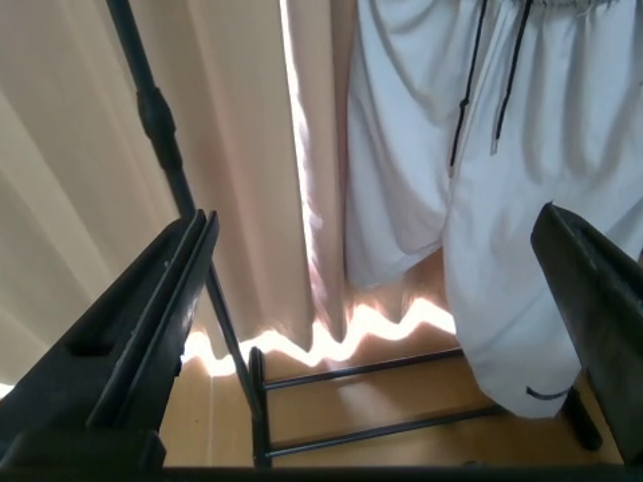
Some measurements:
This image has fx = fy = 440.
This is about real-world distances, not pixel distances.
> Give an estimate of the distance between pixel (x=115, y=51) and pixel (x=484, y=458).
99.1 centimeters
> Estimate the distance from the camera to pixel (x=115, y=51).
54.5 centimeters
> Tell me the distance between pixel (x=519, y=188) and pixel (x=24, y=323).
100.0 centimeters
> camera to pixel (x=399, y=220) distance pls
69.2 centimeters
> What's the distance from my viewpoint to pixel (x=519, y=188)?
49.3 centimeters
